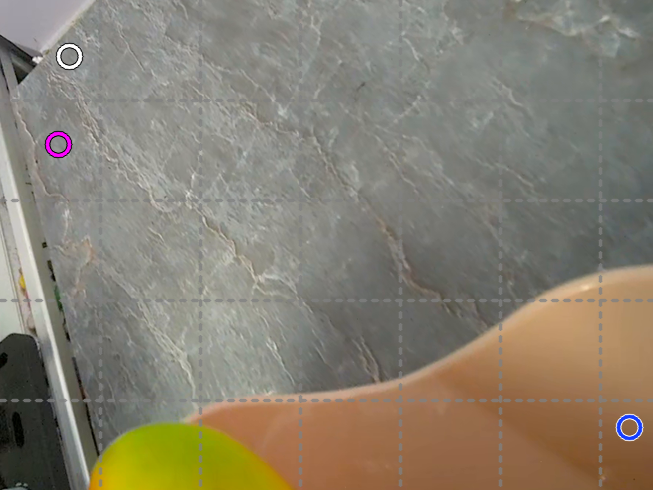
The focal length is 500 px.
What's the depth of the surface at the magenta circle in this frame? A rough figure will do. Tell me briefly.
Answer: 0.25 m or so.
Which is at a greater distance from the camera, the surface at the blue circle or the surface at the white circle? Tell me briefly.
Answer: It's the surface at the white circle.
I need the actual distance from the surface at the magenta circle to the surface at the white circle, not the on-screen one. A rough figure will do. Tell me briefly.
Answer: 0.05 m or so.
